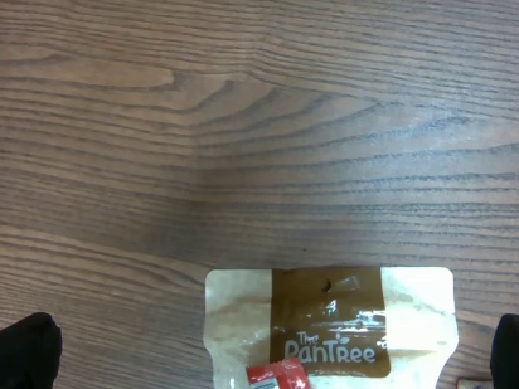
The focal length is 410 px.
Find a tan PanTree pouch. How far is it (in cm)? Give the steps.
Location: (360, 321)
Edges: (204, 342), (456, 342)
Span in the image = 456 - 204 = 252 px
True span ≈ 15.5 cm
Distance = focal length * true span / span in the image = 410 * 15.5 / 252 = 25.2 cm
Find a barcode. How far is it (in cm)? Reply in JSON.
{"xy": [265, 388], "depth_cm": 23.8}
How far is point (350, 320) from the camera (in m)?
0.248
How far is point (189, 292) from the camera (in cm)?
27.4
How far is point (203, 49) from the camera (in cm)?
26.3
